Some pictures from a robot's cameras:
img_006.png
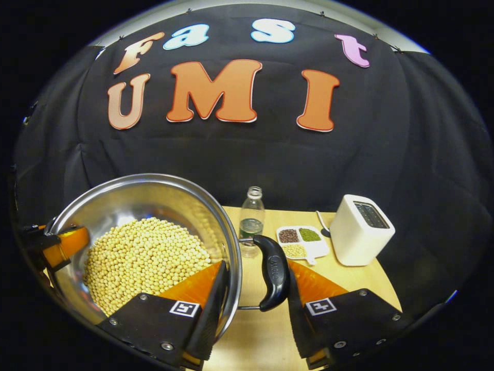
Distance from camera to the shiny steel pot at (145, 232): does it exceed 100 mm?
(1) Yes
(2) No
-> (1) Yes
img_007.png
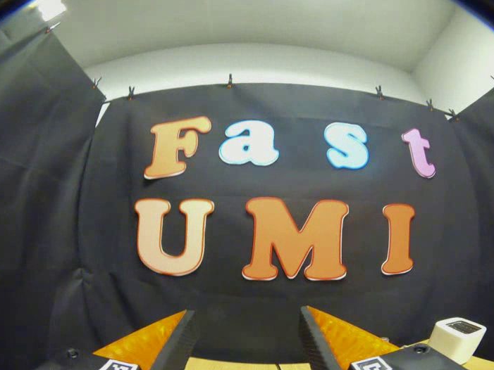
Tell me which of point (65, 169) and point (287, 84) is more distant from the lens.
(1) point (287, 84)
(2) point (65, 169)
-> (1) point (287, 84)
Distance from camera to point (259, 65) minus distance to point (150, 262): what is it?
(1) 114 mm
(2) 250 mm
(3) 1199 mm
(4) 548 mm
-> (3) 1199 mm
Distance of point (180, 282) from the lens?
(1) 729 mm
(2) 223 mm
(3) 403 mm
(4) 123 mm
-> (1) 729 mm
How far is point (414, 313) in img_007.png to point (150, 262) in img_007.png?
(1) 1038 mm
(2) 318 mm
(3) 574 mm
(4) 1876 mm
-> (1) 1038 mm
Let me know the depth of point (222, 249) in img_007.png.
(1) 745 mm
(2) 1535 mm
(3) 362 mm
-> (1) 745 mm
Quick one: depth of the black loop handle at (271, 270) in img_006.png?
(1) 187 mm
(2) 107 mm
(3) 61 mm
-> (2) 107 mm
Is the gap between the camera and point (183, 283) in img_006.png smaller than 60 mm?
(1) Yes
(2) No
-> (2) No
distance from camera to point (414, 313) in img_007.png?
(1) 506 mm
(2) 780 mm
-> (1) 506 mm
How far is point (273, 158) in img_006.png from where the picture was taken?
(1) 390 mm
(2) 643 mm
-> (2) 643 mm
